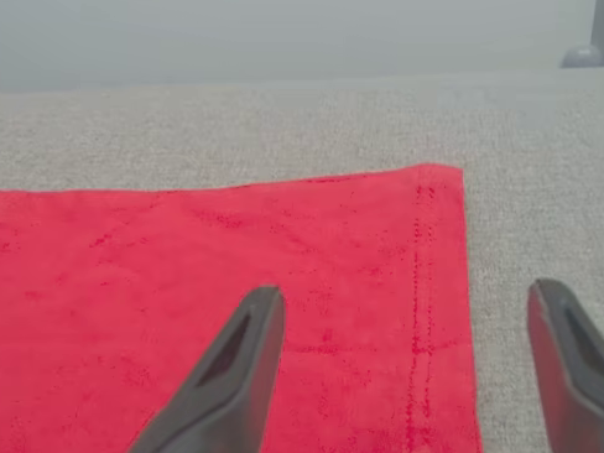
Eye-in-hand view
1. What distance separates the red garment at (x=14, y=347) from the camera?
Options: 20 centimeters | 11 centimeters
20 centimeters
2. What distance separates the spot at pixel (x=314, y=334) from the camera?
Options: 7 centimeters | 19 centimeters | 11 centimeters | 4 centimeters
19 centimeters
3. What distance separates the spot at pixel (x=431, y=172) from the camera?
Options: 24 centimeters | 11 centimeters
24 centimeters
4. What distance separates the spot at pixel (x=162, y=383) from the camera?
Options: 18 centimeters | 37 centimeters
18 centimeters
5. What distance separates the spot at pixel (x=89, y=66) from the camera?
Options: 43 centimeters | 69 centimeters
69 centimeters
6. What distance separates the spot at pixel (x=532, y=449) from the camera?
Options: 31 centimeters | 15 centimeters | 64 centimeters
15 centimeters
